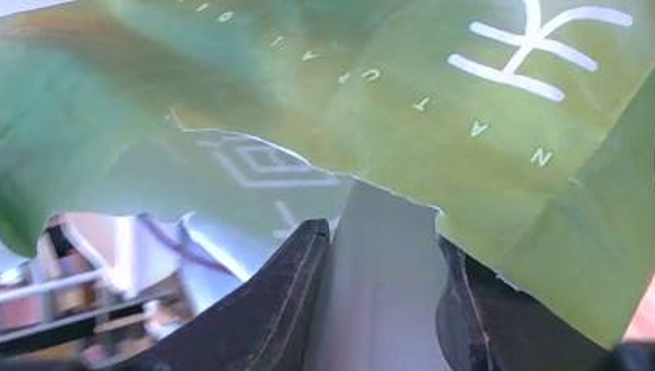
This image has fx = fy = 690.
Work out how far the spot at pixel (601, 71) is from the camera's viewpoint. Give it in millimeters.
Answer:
Roughly 130 millimeters.
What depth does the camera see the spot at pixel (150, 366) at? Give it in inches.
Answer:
Roughly 2.9 inches.
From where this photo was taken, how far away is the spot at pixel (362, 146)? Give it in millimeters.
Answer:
Roughly 136 millimeters.
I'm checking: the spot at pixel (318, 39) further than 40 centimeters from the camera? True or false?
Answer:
False.
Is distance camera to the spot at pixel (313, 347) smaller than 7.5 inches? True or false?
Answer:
True.
